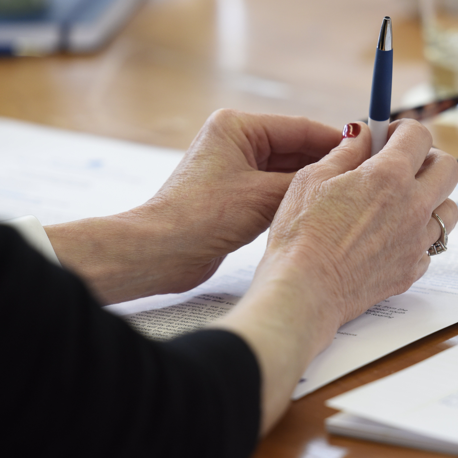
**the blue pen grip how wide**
Just about 0.9 cm.

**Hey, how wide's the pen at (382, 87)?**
Around 0.9 cm across.

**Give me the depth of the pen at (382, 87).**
Approximately 57.0 cm.

